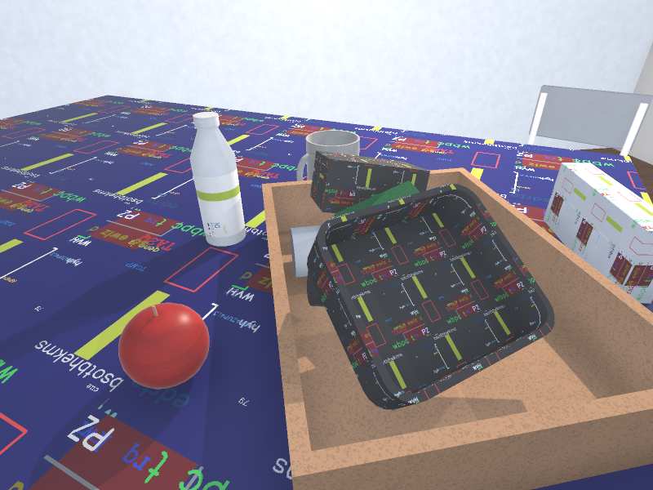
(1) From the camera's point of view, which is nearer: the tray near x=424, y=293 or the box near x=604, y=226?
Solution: tray
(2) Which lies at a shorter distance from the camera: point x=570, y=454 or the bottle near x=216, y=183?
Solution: point x=570, y=454
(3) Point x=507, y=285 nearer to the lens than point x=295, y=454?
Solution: Nope
